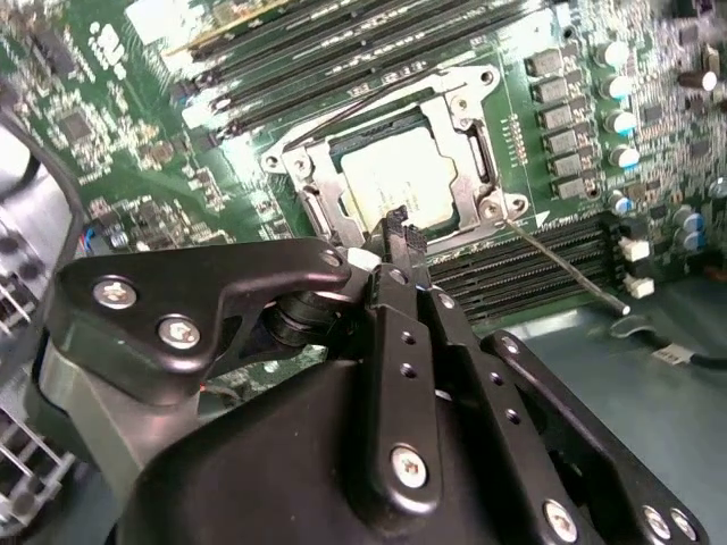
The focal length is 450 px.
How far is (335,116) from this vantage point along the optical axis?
183 mm

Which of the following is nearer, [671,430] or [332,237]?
[671,430]

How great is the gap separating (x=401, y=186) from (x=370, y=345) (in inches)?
4.40

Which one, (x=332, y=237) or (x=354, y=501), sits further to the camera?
(x=332, y=237)

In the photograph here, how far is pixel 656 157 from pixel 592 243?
4.3cm

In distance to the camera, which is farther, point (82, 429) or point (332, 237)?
point (332, 237)

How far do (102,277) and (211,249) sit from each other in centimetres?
2.5

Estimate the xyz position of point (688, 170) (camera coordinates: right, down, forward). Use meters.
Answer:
(0.138, -0.042, 0.188)

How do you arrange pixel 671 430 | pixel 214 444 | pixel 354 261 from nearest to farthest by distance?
pixel 214 444 < pixel 354 261 < pixel 671 430

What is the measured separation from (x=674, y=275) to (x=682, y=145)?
63mm

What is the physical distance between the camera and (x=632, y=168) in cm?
18.8

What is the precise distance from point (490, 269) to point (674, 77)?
4.09 inches

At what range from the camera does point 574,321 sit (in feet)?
0.73

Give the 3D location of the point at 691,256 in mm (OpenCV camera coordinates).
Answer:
(153, -7, 207)

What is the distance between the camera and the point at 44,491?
0.22m

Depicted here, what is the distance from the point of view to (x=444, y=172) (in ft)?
0.61

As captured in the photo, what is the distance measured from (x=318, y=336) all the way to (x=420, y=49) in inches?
4.78

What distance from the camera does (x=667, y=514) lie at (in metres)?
0.08

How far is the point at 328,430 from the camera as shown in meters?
0.07

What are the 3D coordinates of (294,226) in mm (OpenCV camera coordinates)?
(-31, -20, 210)

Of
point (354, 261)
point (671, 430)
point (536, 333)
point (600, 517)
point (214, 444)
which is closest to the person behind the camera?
point (214, 444)

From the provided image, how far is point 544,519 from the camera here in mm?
64

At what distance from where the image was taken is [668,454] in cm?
15.2
